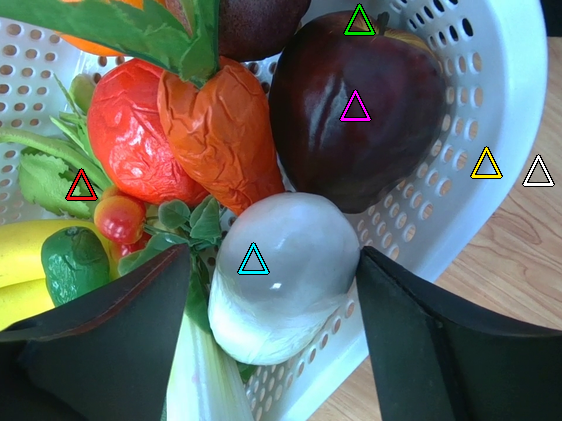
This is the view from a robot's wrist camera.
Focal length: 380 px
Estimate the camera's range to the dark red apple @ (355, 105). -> 13.6 cm
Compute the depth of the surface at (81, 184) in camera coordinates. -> 23.5 cm
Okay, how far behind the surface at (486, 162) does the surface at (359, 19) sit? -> 2.3 cm
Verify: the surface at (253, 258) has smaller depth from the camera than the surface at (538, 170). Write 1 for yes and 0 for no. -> 1
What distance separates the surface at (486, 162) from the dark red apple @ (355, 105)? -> 4.8 cm
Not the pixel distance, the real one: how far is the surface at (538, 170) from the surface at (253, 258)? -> 16.7 cm
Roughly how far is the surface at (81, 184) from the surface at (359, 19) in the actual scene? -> 18.9 cm
